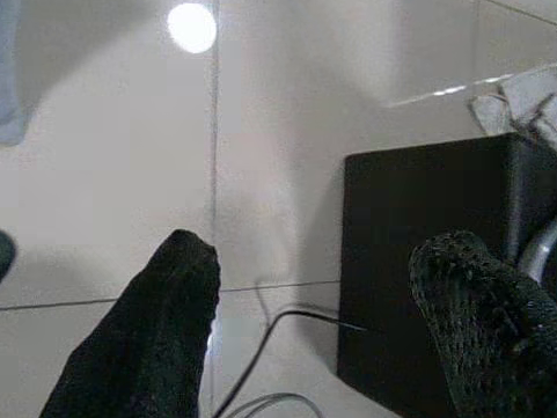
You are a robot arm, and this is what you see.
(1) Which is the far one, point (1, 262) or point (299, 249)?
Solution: Point (299, 249).
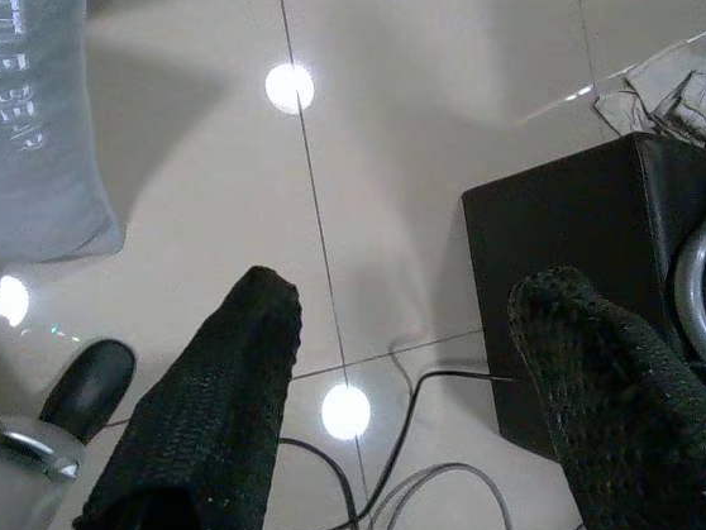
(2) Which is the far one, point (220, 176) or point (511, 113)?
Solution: Point (511, 113).
